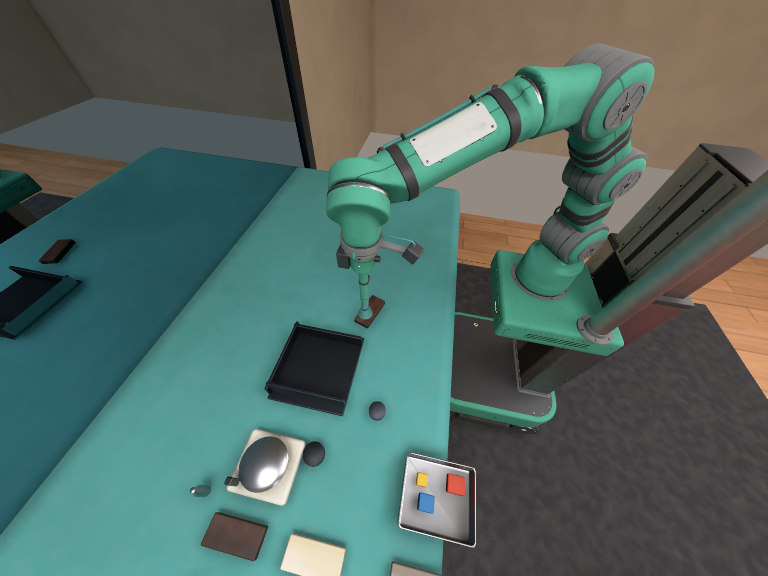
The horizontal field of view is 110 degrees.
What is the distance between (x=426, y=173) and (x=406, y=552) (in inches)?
26.97

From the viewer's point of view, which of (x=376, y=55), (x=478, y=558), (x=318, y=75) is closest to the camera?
(x=478, y=558)

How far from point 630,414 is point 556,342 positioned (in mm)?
1164

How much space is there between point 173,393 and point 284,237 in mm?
620

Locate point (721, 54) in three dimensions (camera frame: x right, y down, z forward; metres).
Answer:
(2.985, -2.065, 2.399)

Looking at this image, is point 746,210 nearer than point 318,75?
Yes

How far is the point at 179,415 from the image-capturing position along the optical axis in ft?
2.17

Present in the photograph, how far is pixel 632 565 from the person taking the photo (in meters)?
1.07

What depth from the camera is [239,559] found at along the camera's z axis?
513 mm

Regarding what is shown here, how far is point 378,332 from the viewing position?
2.702 feet

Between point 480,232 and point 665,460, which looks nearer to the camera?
point 665,460

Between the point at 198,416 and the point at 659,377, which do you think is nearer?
the point at 198,416

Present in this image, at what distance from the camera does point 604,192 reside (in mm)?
524

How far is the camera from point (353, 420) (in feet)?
2.19

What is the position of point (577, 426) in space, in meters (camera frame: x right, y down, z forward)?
(0.987, 0.706, 1.384)

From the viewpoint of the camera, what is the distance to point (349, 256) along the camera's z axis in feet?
1.44

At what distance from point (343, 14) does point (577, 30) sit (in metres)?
2.12

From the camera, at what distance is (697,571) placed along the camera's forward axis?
3.509 feet

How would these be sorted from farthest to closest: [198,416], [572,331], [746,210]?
1. [572,331]
2. [198,416]
3. [746,210]

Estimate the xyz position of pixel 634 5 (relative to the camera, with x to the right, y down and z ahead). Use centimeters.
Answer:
(211.3, -238.3, 228.8)

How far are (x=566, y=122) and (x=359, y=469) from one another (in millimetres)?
747

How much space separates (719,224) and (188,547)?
1118 mm

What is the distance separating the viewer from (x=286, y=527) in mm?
543
